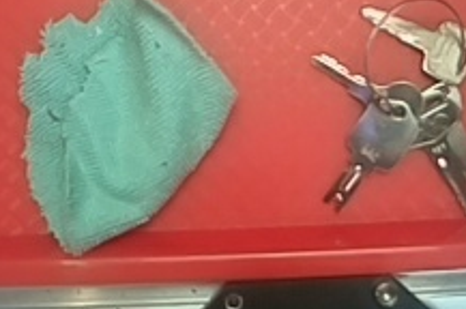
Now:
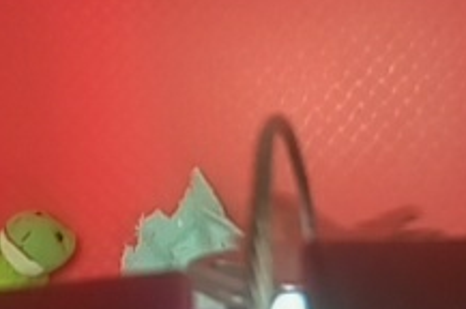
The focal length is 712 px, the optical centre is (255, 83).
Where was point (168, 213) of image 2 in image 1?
[84, 18]
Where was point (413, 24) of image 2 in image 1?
out of view
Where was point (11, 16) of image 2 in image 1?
out of view
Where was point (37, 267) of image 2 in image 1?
out of view
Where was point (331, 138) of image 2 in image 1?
out of view
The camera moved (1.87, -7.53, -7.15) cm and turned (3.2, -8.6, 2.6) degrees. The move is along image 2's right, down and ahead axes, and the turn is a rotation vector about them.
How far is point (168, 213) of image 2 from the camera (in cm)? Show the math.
Match in image 1: (84, 18)
Lens distortion: small
Without the rotation = (84, 18) rotated by (-3.2, 8.6, -2.6) degrees = (192, 64)
Parallax in y = 64 - 213 = -149 px
Pixels from centre = 64 - 83 = -19 px
Depth = (focal length * move down - pixels from centre * move ahead) / parallax = (712 * (-7.53) - (-19) * (-7.15)) / (-149) = (-5361.36 - 135.85) / (-149) = -5497.21 / (-149) = 36.9 cm
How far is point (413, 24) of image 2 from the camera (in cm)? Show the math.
Match in image 1: out of view, so can't triangulate
Depth ~ 36.7 cm
